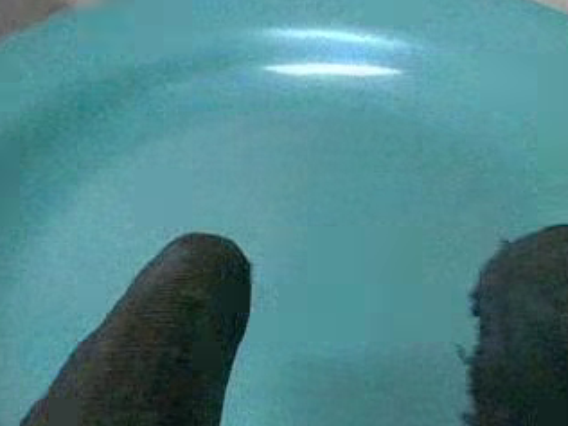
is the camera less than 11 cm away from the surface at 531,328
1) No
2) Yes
2) Yes
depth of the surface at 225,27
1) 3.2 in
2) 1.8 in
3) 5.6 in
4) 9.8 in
4) 9.8 in
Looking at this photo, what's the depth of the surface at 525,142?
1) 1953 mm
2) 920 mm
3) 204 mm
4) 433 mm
3) 204 mm
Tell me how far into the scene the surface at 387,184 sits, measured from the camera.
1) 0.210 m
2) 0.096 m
1) 0.210 m
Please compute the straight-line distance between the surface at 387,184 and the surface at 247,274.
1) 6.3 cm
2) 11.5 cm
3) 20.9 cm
2) 11.5 cm
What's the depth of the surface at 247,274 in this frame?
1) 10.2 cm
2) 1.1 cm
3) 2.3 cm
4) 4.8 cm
1) 10.2 cm
